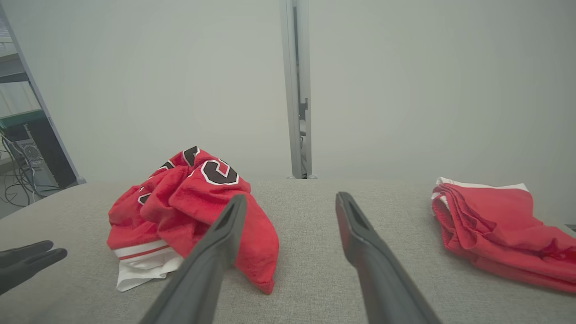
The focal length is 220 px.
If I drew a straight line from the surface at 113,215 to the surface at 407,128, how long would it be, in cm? About 71.4 centimeters.
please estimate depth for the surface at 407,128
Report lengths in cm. About 65.6 centimeters.
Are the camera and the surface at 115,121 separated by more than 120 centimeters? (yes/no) No.
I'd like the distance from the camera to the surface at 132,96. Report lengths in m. About 0.752 meters.
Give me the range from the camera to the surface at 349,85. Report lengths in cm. About 63.9 centimeters.
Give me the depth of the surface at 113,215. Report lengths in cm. About 27.3 centimeters.
